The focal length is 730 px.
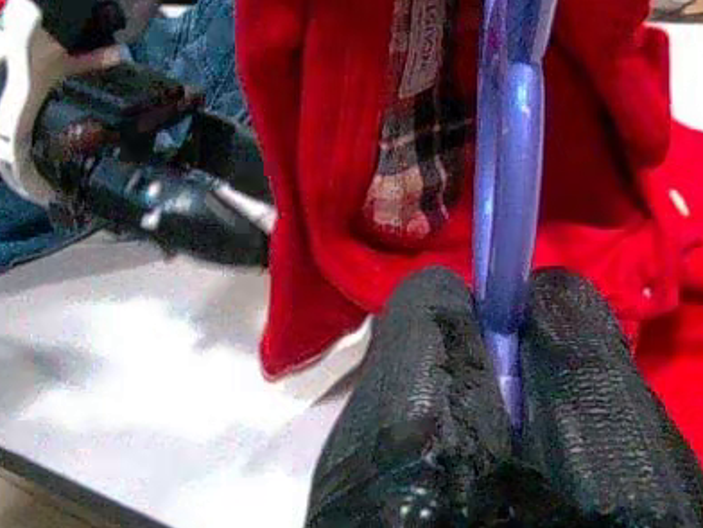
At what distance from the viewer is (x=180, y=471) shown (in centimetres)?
30.4

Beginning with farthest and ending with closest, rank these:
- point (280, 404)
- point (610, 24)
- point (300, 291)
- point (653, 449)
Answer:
1. point (280, 404)
2. point (300, 291)
3. point (610, 24)
4. point (653, 449)

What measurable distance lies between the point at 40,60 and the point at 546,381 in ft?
0.840

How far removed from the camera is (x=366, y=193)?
0.742ft

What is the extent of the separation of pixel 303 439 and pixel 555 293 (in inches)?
9.39

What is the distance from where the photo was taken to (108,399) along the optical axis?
1.143 feet

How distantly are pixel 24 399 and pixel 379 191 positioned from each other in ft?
0.739

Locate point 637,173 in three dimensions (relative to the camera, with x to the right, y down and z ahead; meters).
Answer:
(0.096, -0.030, 0.233)

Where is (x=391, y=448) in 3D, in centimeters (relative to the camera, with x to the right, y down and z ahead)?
(0.3, 1.5, 6.0)

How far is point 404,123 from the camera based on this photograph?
0.728 ft

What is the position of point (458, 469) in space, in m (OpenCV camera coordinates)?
(0.009, 0.017, 0.059)

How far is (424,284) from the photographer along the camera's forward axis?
8.3cm

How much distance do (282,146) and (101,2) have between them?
3.65 inches

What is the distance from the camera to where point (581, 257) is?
0.811 ft

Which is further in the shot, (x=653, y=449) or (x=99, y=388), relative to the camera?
(x=99, y=388)

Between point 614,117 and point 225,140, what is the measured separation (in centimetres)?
16.0

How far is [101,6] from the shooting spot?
25.4cm

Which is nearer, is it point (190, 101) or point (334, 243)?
point (334, 243)

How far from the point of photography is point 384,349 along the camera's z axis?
0.073m

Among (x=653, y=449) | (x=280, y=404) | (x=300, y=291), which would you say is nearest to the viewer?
(x=653, y=449)

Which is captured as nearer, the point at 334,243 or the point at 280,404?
the point at 334,243

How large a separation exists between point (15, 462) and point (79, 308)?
0.106 m

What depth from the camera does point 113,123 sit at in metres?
0.274
